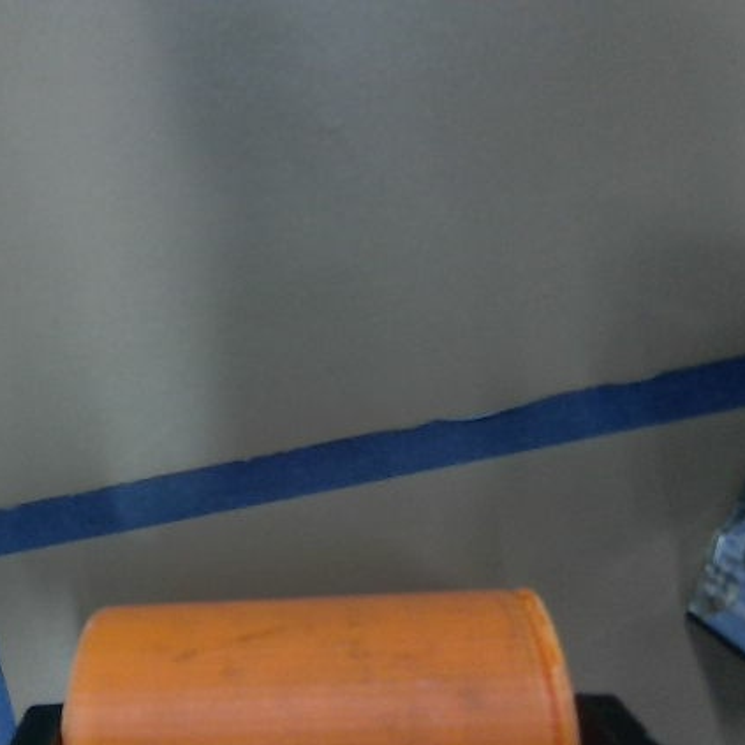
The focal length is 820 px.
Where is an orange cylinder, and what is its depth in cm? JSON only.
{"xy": [384, 721], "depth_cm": 11.8}
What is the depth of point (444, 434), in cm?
16.4
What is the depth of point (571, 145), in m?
0.157
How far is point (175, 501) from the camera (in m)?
0.170
